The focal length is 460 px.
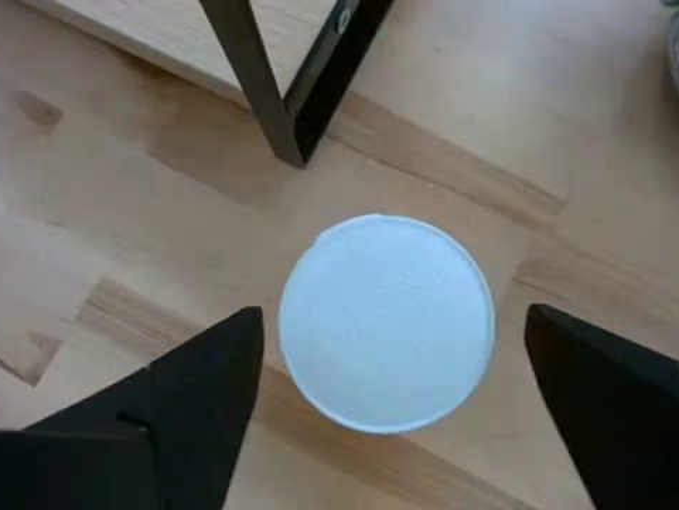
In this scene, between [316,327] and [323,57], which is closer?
[316,327]

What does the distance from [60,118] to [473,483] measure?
19.8 centimetres

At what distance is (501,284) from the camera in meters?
0.159

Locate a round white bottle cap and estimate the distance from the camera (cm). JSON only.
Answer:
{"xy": [386, 340], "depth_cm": 9.6}

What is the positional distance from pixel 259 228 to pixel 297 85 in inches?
2.30

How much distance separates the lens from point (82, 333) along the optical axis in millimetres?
165

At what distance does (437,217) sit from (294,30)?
0.077 metres

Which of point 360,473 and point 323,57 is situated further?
point 360,473

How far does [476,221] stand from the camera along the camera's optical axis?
6.39 inches

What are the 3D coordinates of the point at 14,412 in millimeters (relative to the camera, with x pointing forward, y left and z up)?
(163, 111, -54)

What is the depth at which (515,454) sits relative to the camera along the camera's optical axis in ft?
0.495

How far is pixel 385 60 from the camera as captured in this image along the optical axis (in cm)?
17.2

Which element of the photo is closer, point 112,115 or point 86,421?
point 86,421

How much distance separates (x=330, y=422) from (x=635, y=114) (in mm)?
157

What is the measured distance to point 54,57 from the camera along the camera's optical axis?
180 mm

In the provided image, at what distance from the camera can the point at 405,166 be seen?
0.167 metres

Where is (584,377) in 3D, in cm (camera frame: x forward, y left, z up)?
(8.2, -4.5, -2.2)

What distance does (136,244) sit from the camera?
16.8 cm
